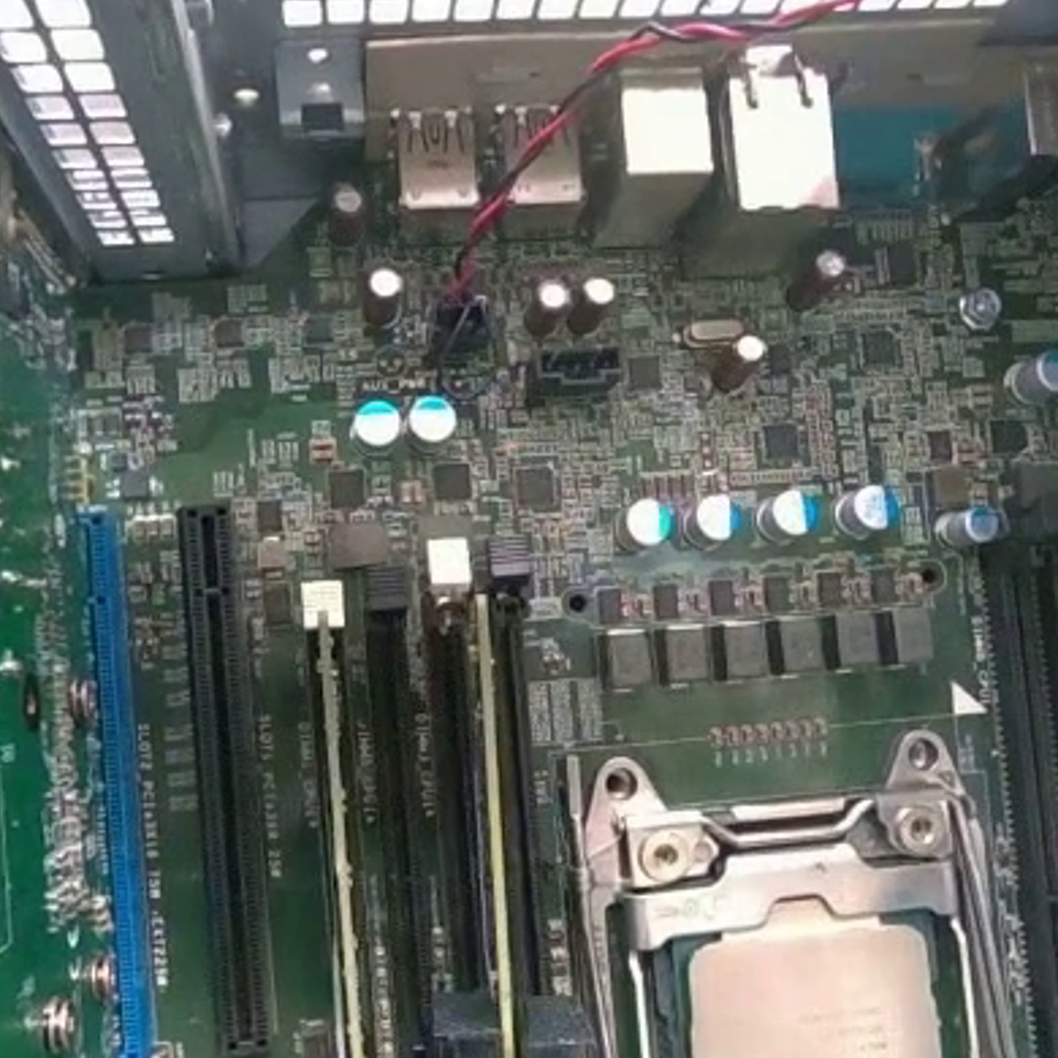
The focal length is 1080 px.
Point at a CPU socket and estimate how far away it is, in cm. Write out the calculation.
Position in the image: (807, 996)
Opposite edges: (595, 995), (1003, 959)
Span in the image = sqrt((1003 - 595)^2 + (995 - 959)^2) = 410 px
True span: about 7.4 cm
Depth = focal length * true span / span in the image = 1080 * 7.4 / 410 = 19.5 cm
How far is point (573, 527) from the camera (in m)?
0.192
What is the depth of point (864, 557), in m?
0.196
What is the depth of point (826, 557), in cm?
19.5
